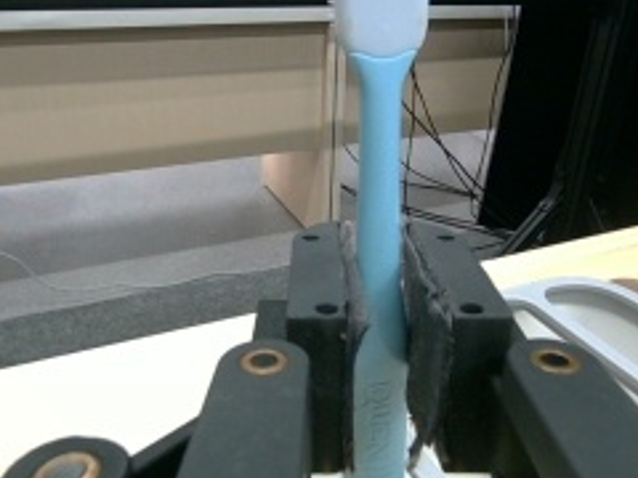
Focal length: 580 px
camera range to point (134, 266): 5.6 ft
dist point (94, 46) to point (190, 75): 0.7 ft
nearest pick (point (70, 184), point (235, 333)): Point (235, 333)
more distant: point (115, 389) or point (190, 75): Point (190, 75)
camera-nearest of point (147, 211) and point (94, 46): Point (94, 46)
